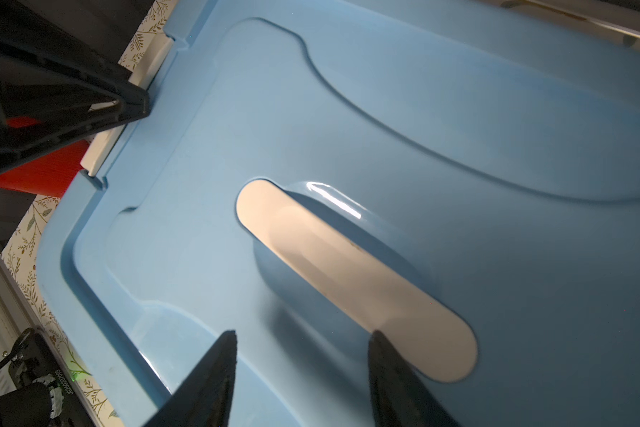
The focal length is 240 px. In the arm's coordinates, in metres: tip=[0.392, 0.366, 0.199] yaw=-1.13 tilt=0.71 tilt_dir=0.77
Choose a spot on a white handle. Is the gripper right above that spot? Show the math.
White handle: at (387, 305)
Going straight down, the gripper lands at: (305, 337)
Offset right in the image ≈ 0.034 m
Offset up in the image ≈ 0.013 m
Image right, in the arm's axes = (cos(yaw), sin(yaw)) = (cos(-1.13), sin(-1.13)) = (0.427, -0.904)
Image up, in the arm's axes = (-sin(yaw), cos(yaw)) = (0.904, 0.427)
Move = offset right * image right + offset up * image up = 0.034 * (0.427, -0.904) + 0.013 * (0.904, 0.427) = (0.026, -0.025) m
New position = tip + move = (0.392, 0.366) + (0.026, -0.025) = (0.418, 0.341) m
Length of the move = sqrt(0.026^2 + (-0.025)^2) = 0.036 m
Lined up (within 0.02 m)? 0.036 >= 0.02, so no
